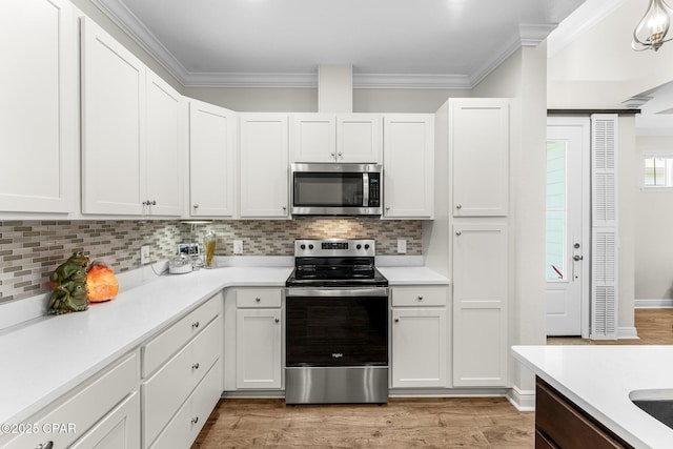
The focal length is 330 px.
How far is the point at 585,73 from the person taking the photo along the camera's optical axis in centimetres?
330

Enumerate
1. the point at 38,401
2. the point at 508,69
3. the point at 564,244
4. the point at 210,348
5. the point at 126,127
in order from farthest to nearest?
the point at 564,244
the point at 508,69
the point at 210,348
the point at 126,127
the point at 38,401

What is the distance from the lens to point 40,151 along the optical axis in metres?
1.15

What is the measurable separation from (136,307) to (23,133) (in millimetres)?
942

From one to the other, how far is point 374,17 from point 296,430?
2.77m

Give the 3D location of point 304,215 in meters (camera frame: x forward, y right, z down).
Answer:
(2.66, -0.26, -0.08)

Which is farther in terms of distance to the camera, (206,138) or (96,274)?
(206,138)

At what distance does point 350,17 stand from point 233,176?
57.3 inches

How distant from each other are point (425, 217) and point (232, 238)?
68.9 inches

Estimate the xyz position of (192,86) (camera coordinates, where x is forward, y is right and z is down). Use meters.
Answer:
(3.05, -1.34, -1.29)

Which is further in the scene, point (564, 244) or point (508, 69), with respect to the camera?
point (564, 244)

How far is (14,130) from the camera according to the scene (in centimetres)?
105

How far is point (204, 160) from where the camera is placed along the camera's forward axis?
2541mm

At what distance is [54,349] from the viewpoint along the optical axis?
113 cm

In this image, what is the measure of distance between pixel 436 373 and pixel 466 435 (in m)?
0.44

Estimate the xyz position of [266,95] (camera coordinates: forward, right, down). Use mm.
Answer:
(3062, -656, -1213)

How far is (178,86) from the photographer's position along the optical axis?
9.66ft

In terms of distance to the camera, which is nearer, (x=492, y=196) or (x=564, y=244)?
(x=492, y=196)

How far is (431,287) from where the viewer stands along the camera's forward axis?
2.46 m

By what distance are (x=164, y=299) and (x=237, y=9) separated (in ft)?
6.04

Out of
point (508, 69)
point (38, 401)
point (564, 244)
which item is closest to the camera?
point (38, 401)

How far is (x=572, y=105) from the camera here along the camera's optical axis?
3.53 metres

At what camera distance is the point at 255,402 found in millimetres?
2447
